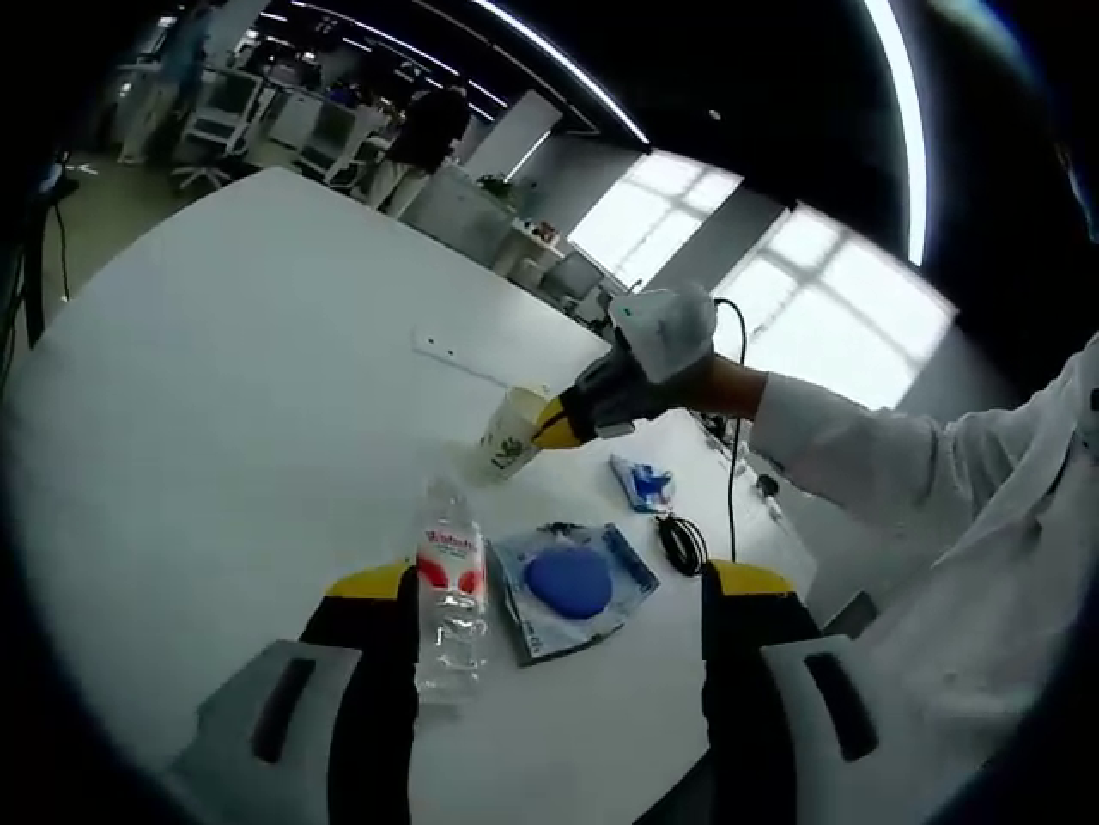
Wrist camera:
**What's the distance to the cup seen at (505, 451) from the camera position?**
359 millimeters

